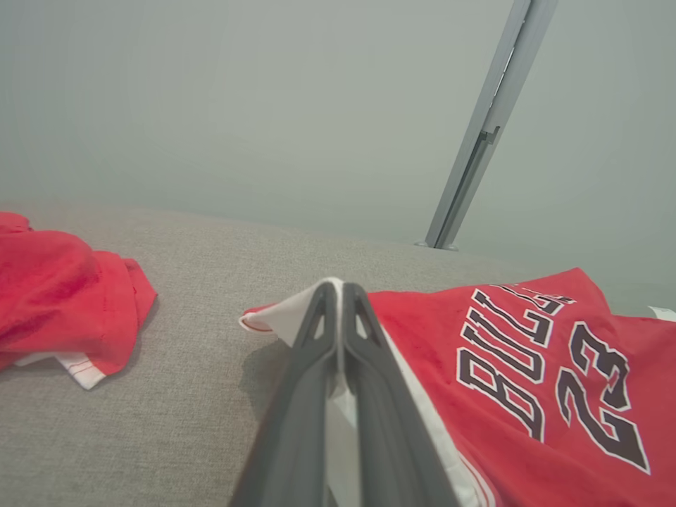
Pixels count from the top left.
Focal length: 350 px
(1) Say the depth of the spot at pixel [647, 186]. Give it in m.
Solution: Roughly 0.715 m.
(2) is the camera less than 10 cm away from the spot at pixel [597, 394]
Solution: No.
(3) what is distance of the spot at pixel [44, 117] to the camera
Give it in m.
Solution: Roughly 0.556 m.
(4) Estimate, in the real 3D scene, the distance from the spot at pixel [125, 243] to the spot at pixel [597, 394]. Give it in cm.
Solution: Roughly 40.8 cm.
